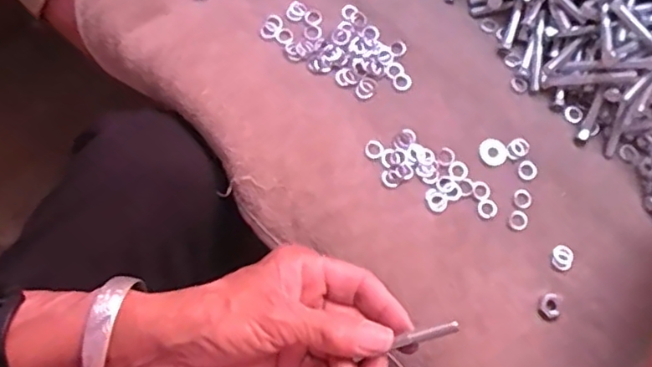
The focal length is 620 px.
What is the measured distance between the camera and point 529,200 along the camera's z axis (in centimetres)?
38.9

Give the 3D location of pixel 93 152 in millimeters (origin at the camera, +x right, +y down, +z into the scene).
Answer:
(-148, -20, 397)

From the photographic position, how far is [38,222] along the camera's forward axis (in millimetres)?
383

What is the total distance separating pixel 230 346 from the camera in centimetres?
30.2

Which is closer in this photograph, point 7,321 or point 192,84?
point 7,321

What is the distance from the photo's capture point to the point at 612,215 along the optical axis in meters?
0.387

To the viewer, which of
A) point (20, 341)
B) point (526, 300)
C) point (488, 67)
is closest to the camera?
point (20, 341)

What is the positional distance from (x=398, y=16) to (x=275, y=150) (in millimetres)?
130

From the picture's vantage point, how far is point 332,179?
1.266 ft

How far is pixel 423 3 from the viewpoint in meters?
0.424

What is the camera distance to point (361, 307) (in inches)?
13.11

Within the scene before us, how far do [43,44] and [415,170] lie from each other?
2.333ft

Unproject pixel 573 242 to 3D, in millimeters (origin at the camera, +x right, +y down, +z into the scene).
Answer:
(156, 37, 381)

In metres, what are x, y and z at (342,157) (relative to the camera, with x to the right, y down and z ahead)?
(0.011, -0.016, 0.390)

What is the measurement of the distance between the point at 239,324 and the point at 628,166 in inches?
10.62

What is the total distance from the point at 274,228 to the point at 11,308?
14.9 cm

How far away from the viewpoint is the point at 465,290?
0.367 metres

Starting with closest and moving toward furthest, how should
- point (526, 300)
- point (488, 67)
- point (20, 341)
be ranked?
point (20, 341), point (526, 300), point (488, 67)

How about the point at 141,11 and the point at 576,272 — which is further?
the point at 141,11

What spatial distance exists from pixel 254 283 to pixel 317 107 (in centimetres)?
13.1

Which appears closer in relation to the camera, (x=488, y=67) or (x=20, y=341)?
(x=20, y=341)

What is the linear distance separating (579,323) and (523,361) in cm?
4.3

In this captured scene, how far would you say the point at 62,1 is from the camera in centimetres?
43.7
